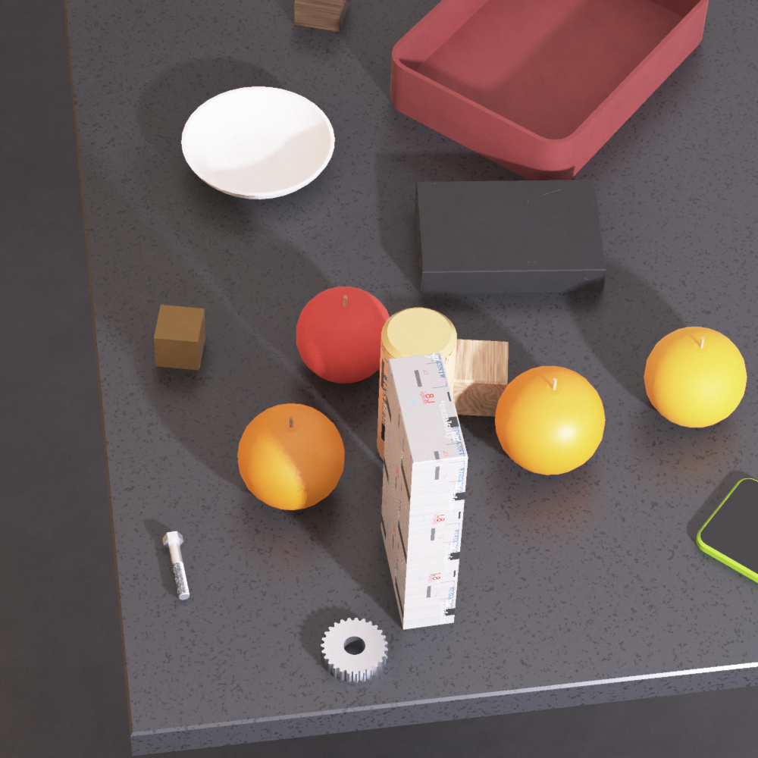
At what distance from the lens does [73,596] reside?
283.5 centimetres

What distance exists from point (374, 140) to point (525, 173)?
0.13 meters

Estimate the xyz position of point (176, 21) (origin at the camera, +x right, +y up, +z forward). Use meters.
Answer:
(-0.174, 0.308, 2.078)

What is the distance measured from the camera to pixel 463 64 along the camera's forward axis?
204.8 centimetres

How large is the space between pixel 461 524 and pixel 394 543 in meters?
0.09

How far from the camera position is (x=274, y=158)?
1.97 m

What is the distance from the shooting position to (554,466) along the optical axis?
68.62 inches

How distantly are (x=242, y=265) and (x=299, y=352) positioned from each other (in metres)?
0.13

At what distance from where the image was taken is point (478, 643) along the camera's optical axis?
1.69 meters

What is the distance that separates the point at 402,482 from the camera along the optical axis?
1598mm

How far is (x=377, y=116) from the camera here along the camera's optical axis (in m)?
2.01

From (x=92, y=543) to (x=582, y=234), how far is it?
3.775 ft

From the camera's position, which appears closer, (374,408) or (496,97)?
(374,408)

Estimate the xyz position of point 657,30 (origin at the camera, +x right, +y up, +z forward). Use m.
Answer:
(0.240, 0.300, 2.081)

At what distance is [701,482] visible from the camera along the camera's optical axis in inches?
70.03

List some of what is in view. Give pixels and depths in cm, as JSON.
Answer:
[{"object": "block", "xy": [480, 376], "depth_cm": 178.4}, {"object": "box", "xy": [422, 489], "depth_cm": 156.4}]

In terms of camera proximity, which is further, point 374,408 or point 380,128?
point 380,128

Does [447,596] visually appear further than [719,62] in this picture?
No
